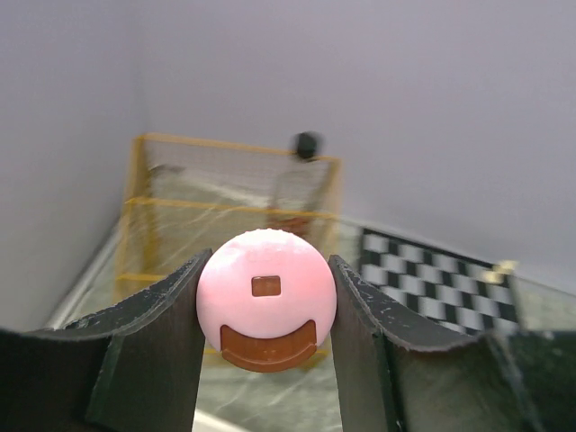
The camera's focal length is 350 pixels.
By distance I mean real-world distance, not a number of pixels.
Between point <496, 121> and point <315, 413>, what's the distance? No need to be exact.
about 49cm

Between point <472, 50> and point <282, 410>, what's the distance? No need to be exact.
about 54cm

Between point <338, 26> and point <144, 346>, what's the distance? No need to be exact.
about 48cm

What depth does the camera see point <315, 413> at? No need to be exact.
about 49cm

How far does the camera sit from point <57, 122>? No need to be exact.
about 42cm

Could you estimate how far point <496, 121> is from the camera? No need to be exact.
about 49cm

Depth to point <472, 50>, please. No need to be exact.
about 43cm

